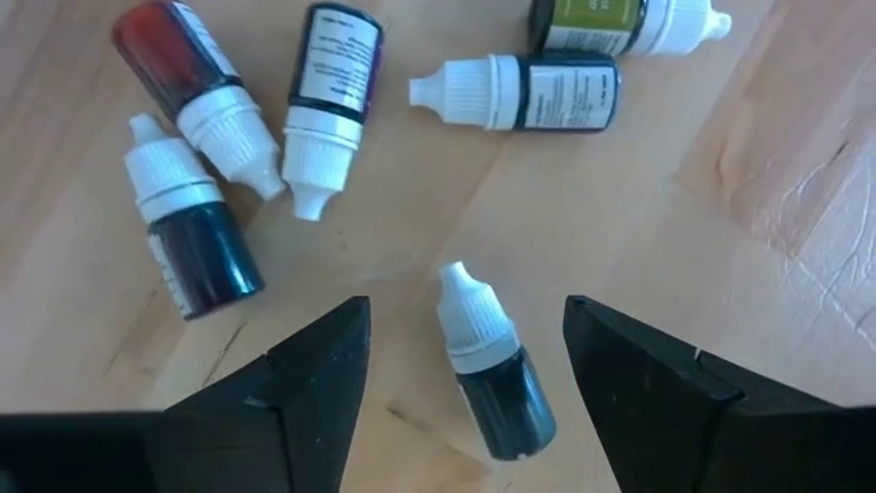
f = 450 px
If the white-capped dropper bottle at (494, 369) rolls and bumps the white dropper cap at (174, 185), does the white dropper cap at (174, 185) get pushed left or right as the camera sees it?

left

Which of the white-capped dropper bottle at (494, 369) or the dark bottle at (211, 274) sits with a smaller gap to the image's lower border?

the white-capped dropper bottle

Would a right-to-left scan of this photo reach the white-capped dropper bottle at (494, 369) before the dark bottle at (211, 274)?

yes

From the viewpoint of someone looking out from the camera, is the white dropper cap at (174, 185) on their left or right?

left

